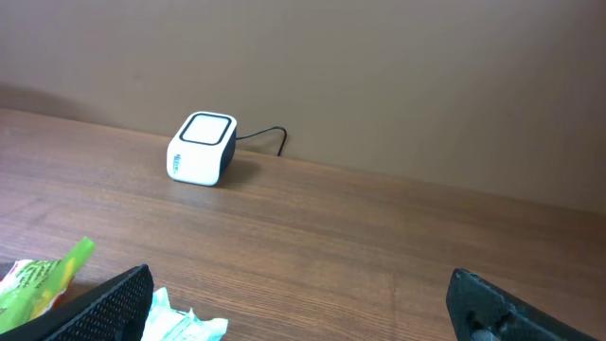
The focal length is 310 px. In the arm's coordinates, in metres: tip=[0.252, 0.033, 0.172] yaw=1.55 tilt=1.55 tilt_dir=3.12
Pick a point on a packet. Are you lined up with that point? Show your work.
Packet: at (36, 279)
Where the gripper would land if it went straight down: below the image
Error right in the image ≈ -0.214 m
Error up in the image ≈ 0.127 m
Image right, in the arm's axes = (cos(yaw), sin(yaw)) = (cos(1.55), sin(1.55)) = (0.021, 1.000)
Image up, in the arm's axes = (-sin(yaw), cos(yaw)) = (-1.000, 0.021)
Move = error right × image right + error up × image up = -0.214 × (0.021, 1.000) + 0.127 × (-1.000, 0.021) = (-0.131, -0.211) m
Target = tip + move = (0.252, 0.033) + (-0.131, -0.211) = (0.121, -0.178) m
Distance to move = √((-0.131)² + (-0.211)²) = 0.248 m
Lined up (within 0.02 m)? 0.248 ≥ 0.02, so no
